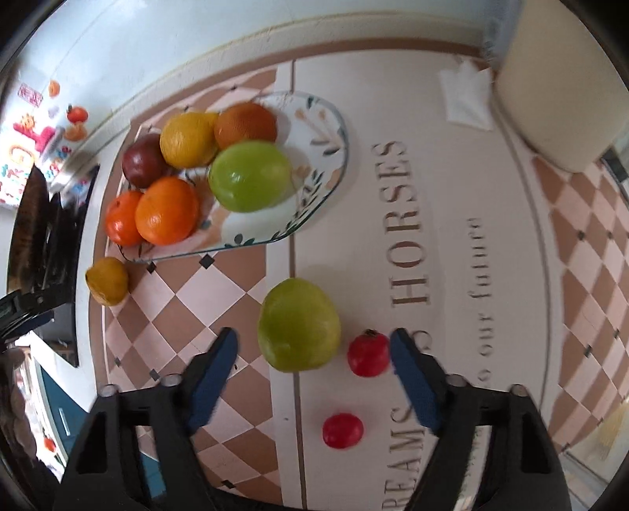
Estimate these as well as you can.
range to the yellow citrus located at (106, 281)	19.2 centimeters
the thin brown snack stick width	Not in frame
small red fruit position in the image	(368, 353)
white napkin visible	Y
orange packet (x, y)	Not in the image
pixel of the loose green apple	(299, 324)
